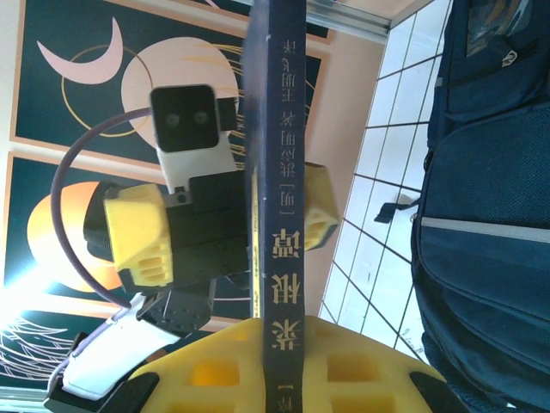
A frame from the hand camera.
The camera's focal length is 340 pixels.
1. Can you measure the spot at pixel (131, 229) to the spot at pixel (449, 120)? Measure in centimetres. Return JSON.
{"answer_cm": 35.6}
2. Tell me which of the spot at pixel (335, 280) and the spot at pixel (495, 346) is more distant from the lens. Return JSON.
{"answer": "spot at pixel (335, 280)"}
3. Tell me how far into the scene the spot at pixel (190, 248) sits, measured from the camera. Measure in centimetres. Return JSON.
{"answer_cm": 21.7}
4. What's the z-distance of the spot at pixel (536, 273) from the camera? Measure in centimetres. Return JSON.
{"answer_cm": 24.2}
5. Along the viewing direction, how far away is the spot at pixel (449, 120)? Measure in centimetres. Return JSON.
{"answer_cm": 37.1}
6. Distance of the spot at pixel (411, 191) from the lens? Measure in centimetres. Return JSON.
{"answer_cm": 50.9}
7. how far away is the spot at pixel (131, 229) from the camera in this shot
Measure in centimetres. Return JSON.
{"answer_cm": 14.7}
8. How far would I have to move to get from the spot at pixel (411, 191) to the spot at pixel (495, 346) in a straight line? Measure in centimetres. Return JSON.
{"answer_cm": 27.1}
